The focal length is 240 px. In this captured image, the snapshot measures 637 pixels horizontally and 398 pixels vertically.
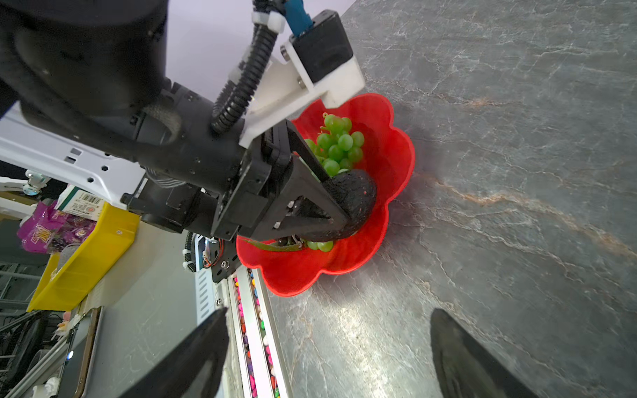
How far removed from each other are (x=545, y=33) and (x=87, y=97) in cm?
40.2

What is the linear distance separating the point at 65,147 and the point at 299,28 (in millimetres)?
318

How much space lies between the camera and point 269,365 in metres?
0.286

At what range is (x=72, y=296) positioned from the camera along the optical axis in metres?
0.648

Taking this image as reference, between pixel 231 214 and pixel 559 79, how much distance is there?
326mm

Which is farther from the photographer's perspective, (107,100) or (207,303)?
(207,303)

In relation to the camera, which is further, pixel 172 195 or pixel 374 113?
pixel 172 195

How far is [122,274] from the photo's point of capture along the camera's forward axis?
602 millimetres

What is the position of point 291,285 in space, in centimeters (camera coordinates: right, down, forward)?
(-2.8, 8.4, 25.1)

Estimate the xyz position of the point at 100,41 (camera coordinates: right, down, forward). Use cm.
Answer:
(-7.2, -4.9, 7.9)

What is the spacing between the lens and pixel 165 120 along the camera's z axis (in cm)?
14.1

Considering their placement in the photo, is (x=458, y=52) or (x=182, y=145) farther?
(x=458, y=52)

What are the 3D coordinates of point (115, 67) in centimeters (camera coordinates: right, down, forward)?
(-7.6, -4.7, 9.0)

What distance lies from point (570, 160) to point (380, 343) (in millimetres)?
225

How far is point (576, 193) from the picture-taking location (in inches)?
7.16

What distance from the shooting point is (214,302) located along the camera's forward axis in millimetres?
374

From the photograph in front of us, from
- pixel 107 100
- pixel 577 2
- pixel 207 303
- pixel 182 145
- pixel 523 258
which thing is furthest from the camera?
pixel 207 303

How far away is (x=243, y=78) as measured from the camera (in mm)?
127

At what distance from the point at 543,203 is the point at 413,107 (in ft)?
0.583

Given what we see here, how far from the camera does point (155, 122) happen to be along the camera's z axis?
0.140 metres

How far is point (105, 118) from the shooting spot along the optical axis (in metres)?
0.132

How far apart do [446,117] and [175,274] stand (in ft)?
1.704

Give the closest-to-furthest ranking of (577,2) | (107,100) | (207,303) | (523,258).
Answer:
(107,100), (523,258), (577,2), (207,303)
